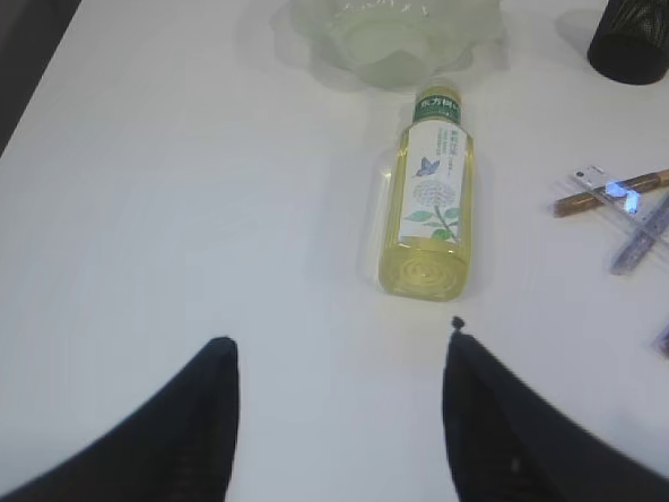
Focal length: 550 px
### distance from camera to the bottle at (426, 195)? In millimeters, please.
383

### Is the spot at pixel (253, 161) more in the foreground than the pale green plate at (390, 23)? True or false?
True.

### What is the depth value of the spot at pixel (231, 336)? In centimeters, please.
38.5

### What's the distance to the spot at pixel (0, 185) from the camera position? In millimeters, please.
462

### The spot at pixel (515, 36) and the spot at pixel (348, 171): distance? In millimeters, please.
278

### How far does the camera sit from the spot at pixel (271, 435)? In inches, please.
13.6

